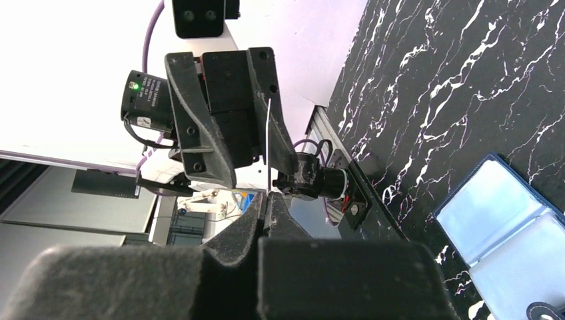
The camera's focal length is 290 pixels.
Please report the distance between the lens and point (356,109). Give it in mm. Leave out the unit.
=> 613
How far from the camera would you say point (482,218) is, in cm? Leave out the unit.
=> 29.2
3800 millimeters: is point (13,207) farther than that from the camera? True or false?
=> False.
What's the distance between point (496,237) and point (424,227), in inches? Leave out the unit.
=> 4.2
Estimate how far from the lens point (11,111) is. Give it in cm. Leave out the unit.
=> 71.6
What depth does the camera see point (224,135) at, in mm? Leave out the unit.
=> 253
